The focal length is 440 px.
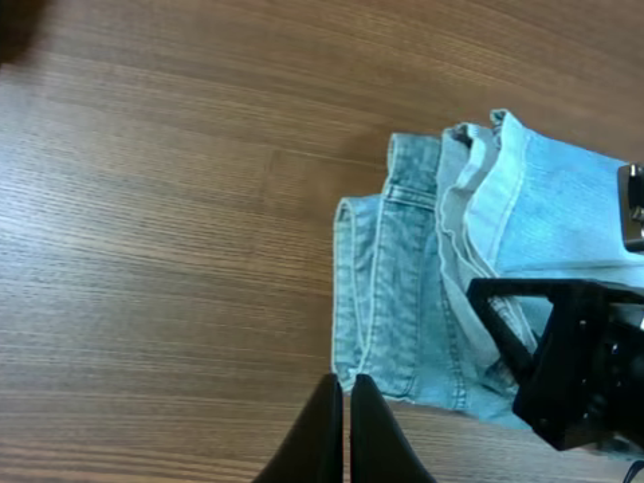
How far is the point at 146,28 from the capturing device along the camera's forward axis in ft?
1.091

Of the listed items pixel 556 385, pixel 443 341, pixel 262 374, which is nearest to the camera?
pixel 556 385

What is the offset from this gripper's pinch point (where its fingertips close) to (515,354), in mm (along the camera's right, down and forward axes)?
(91, 23, 115)

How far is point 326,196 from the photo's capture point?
1.113 ft

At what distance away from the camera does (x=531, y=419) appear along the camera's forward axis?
0.592ft

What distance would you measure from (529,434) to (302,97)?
1.081ft

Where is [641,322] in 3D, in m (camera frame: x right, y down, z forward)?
(0.137, 0.035, 0.176)

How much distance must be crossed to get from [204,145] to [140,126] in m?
0.046

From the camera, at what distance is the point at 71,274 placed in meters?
0.296

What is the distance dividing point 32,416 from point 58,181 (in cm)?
15.1

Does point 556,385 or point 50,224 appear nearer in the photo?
point 556,385

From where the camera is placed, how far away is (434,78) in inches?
14.81

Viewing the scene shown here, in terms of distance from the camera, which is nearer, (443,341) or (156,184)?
(443,341)

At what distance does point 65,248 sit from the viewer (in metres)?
0.298

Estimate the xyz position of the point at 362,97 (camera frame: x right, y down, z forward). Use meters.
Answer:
(0.034, -0.120, 0.359)

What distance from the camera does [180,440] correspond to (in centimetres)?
29.3

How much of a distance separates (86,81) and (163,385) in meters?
0.219

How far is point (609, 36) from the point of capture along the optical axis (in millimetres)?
427

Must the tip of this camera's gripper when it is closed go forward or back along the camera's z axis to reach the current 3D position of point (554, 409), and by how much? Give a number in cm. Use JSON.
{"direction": "forward", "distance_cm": 7.9}

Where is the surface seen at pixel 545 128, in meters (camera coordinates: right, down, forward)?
(0.209, -0.106, 0.393)

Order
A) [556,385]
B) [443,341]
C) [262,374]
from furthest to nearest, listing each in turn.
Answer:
[262,374], [443,341], [556,385]

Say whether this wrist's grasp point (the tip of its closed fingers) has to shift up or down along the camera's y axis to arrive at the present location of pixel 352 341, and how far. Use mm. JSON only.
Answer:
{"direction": "down", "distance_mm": 37}

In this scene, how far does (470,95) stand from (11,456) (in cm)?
42.7

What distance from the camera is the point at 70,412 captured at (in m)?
0.284

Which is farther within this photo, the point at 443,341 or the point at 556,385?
the point at 443,341

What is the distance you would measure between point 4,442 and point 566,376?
31.8 cm

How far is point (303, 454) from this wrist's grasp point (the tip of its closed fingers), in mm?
35
